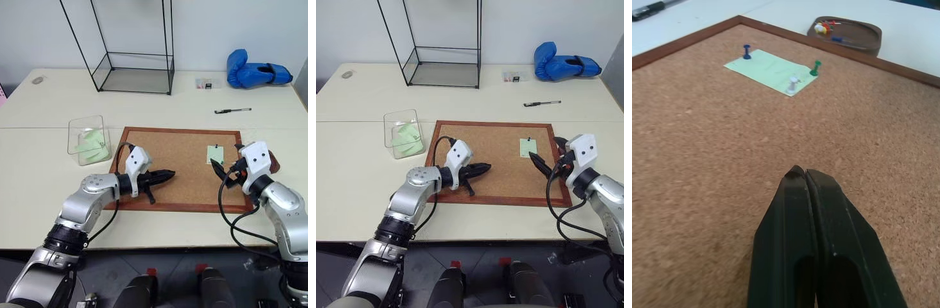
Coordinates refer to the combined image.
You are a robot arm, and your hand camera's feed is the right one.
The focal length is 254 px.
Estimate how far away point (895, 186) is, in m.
0.145
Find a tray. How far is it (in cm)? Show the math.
Position in the image: (847, 35)
Endpoints: (813, 21), (881, 43)
Size in the image = sqrt((881 - 813)^2 + (43 - 21)^2) = 71 px
True size: about 9.2 cm
Distance from the camera = focal length * true size / size in the image = 254 * 9.2 / 71 = 32.9 cm
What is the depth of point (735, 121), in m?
0.174
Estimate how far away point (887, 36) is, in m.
0.333
